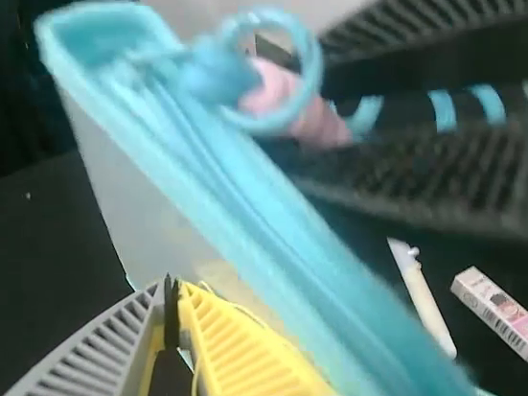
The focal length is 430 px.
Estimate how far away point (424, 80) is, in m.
0.11
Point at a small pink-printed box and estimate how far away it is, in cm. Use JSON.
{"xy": [491, 305], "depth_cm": 27.4}
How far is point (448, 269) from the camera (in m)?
0.32
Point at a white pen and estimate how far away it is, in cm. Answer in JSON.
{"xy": [418, 290], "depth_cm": 30.3}
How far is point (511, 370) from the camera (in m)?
0.26
